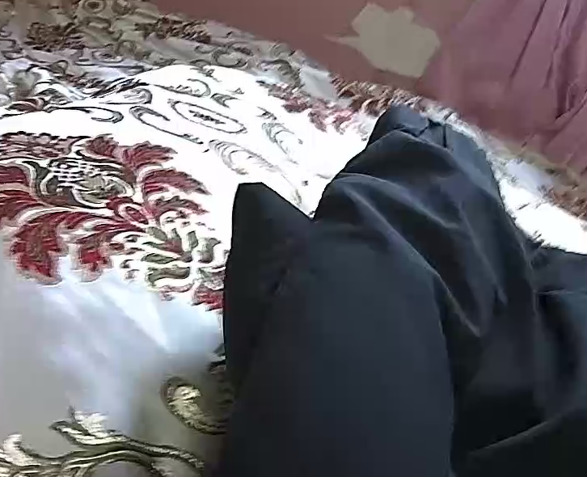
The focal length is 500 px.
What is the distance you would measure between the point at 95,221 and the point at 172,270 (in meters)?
0.05

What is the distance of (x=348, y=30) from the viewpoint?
122.4 cm

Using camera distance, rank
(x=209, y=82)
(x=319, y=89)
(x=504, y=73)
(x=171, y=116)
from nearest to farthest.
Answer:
(x=171, y=116)
(x=209, y=82)
(x=319, y=89)
(x=504, y=73)

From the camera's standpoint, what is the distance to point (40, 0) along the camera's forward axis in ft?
3.45

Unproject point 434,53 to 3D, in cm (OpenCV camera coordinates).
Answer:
(34.2, -48.6, 118.6)

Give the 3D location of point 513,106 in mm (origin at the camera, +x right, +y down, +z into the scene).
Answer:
(525, -348, 1125)

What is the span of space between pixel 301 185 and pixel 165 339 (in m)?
0.26

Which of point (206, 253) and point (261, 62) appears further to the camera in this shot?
point (261, 62)

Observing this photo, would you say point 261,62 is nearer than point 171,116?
No

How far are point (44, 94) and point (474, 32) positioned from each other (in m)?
0.98

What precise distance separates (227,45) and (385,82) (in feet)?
1.46

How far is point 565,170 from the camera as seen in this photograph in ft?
3.57

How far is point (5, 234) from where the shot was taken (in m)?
0.22

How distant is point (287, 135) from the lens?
1.675 ft

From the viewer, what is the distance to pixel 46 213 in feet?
0.81

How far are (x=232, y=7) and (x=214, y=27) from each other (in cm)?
26.3

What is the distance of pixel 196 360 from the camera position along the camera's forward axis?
216mm

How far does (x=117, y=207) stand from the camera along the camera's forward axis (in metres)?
0.28

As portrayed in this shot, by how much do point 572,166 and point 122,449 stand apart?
1.24 metres

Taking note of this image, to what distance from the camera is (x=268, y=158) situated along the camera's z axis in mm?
446

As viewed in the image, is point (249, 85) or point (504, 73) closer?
point (249, 85)

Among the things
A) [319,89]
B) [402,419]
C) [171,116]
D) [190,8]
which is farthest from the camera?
[190,8]

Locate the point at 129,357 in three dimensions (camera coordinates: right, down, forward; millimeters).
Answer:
(-71, 48, 200)
